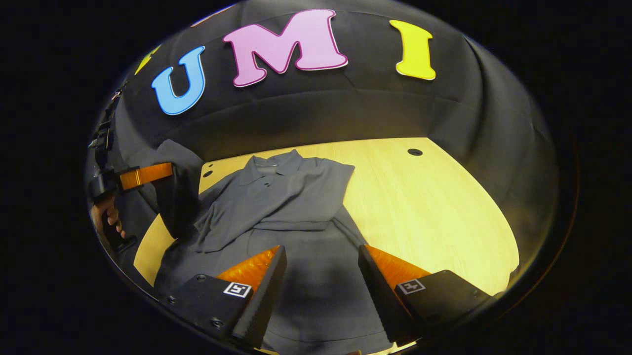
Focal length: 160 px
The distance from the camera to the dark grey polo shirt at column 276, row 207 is 12 in.
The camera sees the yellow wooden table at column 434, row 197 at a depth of 11 in.
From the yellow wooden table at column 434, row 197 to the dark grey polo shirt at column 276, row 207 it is 13 in.
